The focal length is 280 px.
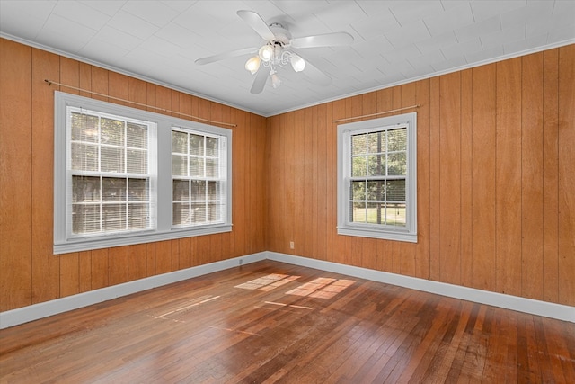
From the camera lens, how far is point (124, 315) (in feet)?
9.77

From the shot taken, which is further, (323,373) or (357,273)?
(357,273)

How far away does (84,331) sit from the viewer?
263 centimetres

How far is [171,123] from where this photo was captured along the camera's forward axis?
404 centimetres

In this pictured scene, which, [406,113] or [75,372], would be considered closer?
[75,372]

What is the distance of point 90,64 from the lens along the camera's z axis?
3275mm

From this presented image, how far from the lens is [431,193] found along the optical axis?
368 cm

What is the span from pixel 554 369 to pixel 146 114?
192 inches

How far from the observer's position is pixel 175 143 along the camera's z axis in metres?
4.16

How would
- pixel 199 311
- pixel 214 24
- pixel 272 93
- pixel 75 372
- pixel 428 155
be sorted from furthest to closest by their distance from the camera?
1. pixel 272 93
2. pixel 428 155
3. pixel 199 311
4. pixel 214 24
5. pixel 75 372

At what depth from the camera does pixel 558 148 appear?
291 cm

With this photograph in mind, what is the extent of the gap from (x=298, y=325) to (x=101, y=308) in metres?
2.21

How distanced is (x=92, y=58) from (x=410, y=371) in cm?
438

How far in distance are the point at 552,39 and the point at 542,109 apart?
676mm

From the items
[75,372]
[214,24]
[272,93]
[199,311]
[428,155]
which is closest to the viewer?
[75,372]

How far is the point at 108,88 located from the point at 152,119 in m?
0.60

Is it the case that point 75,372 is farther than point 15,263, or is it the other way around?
point 15,263

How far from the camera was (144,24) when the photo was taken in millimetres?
2549

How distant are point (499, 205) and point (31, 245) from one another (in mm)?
5076

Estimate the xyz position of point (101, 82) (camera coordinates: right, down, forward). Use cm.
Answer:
(-224, -132, 338)

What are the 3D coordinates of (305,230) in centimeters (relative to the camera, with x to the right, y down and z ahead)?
(33, 69, 501)

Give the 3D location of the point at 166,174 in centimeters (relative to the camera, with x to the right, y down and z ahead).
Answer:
(-173, -24, 400)

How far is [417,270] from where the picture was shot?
3773mm
